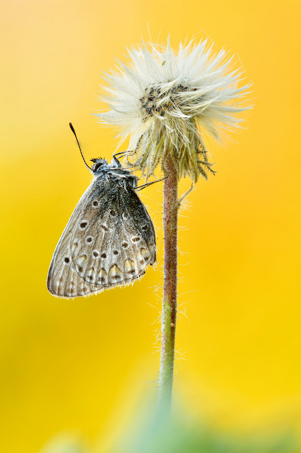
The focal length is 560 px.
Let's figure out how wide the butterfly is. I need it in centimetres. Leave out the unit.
1.1
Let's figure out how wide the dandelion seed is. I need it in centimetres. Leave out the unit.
1.5
